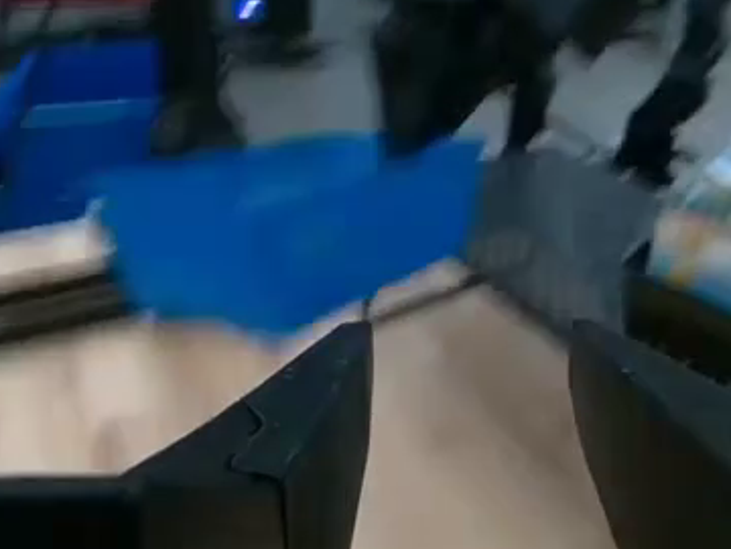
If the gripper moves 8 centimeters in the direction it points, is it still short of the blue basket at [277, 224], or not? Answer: Yes.
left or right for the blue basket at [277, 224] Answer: left
